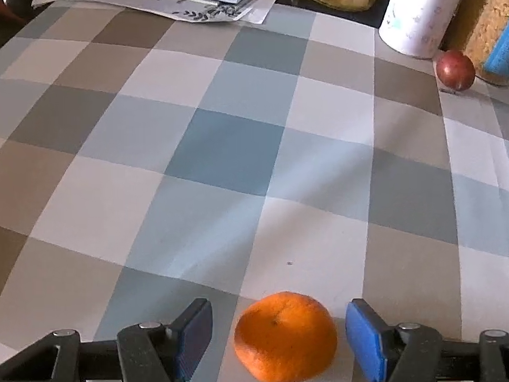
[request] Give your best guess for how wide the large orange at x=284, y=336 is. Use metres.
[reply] Probably around 0.043 metres.
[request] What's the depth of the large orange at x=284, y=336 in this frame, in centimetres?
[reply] The camera is 15.5 centimetres from the large orange at x=284, y=336.
